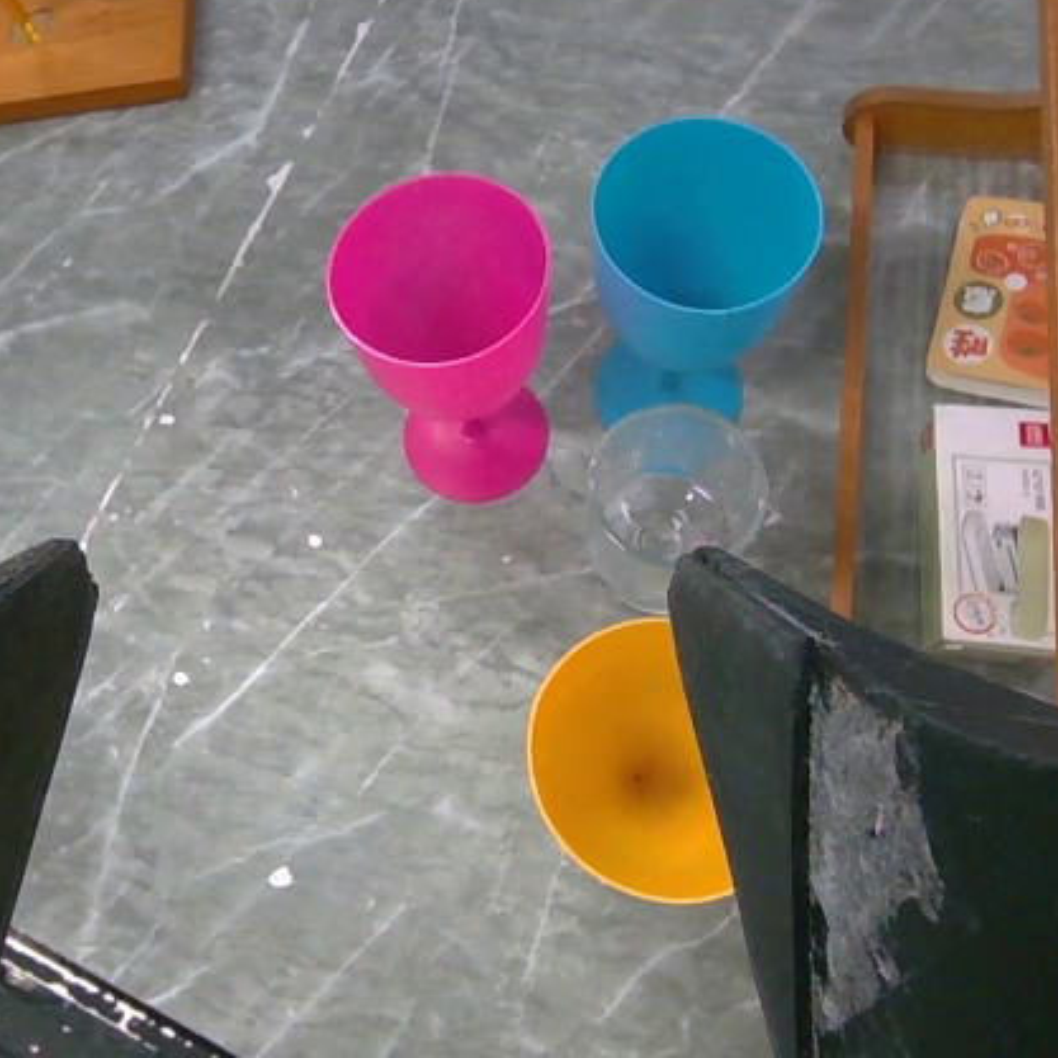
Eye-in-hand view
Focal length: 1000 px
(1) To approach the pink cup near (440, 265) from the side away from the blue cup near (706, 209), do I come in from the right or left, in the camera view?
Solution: left
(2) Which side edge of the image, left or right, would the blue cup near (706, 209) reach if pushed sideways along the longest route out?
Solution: left
